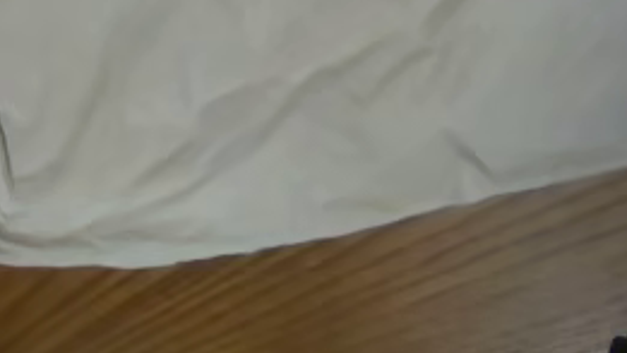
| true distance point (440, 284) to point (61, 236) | 21cm |
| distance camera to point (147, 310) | 45cm |
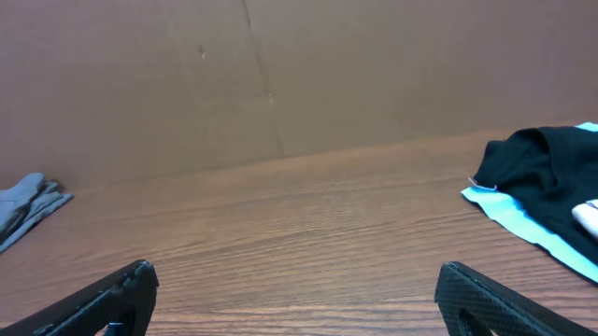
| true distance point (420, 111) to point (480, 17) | 18cm |
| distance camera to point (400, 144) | 60cm |
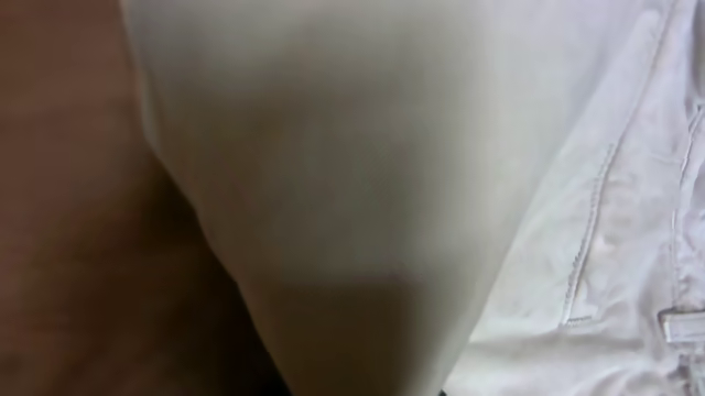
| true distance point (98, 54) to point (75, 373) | 13cm |
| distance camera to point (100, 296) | 14cm |
